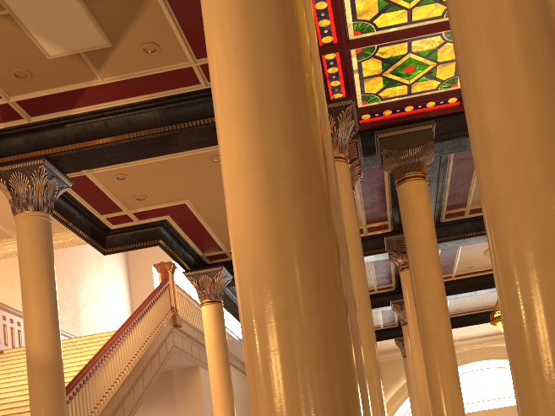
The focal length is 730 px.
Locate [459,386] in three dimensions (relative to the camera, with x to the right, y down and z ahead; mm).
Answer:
(1944, 1837, 7477)

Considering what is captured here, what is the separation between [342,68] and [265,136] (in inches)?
215

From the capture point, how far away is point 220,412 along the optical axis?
36.6 feet

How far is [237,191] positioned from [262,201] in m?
0.10

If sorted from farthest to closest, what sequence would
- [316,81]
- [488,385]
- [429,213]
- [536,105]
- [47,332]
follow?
1. [488,385]
2. [429,213]
3. [47,332]
4. [316,81]
5. [536,105]

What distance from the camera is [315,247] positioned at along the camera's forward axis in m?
2.31

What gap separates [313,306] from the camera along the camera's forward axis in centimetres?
222

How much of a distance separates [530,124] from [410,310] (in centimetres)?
921

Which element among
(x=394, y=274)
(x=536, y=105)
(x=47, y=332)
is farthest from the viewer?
(x=394, y=274)

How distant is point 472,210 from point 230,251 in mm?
3959

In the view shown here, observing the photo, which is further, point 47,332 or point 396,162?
point 396,162

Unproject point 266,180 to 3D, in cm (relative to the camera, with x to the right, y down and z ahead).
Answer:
(-4, -8, 237)

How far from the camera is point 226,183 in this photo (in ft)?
8.14

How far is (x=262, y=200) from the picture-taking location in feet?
7.72

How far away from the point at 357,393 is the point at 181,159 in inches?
282

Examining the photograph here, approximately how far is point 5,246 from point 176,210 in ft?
8.74

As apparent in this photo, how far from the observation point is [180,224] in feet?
36.0

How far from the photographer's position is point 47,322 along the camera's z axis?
24.9 ft

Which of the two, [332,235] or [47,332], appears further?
[47,332]

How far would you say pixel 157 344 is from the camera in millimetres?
15078

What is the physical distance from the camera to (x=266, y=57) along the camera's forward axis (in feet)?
8.29

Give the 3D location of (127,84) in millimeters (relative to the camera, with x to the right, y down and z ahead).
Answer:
(-1430, -1123, 7639)
